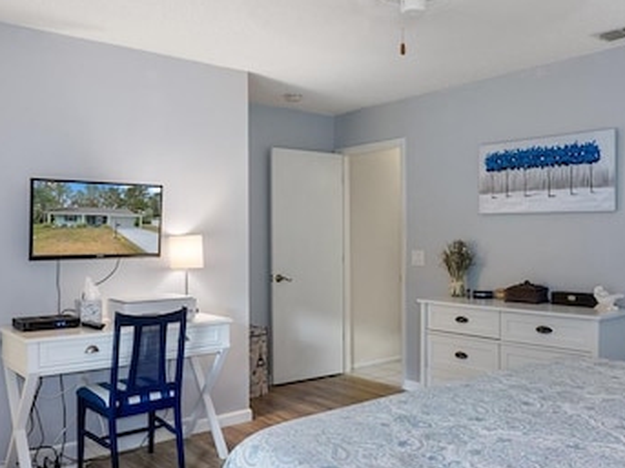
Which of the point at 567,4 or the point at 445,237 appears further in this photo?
the point at 445,237

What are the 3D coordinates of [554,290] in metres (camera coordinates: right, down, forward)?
(1.61, 0.37, 4.10)

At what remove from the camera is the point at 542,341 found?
3632 millimetres

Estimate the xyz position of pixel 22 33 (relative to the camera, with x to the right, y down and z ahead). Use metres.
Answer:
(-1.54, -1.07, 3.39)

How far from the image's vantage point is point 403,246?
16.9 feet

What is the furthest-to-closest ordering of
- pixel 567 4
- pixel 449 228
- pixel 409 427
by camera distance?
pixel 449 228 → pixel 567 4 → pixel 409 427

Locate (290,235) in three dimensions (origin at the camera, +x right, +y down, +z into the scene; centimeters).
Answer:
(-18, 1, 540)

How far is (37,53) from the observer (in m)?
3.44

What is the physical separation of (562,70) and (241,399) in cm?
307

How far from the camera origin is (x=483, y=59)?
4.00 m

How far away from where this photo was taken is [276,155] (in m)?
5.30

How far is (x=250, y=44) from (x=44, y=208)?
4.82 ft

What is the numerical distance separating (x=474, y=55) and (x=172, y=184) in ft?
6.78

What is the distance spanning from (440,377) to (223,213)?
1.84 m

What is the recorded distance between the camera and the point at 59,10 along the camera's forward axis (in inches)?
124

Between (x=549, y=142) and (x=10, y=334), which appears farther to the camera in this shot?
(x=549, y=142)

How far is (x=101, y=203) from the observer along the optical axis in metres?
3.57

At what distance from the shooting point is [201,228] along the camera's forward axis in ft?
13.4

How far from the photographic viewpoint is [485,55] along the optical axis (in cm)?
391

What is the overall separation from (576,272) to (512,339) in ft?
2.15

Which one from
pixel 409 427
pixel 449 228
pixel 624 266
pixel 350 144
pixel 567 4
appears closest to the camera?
pixel 409 427

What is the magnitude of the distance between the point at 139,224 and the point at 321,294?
226 centimetres

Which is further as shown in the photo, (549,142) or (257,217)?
(257,217)
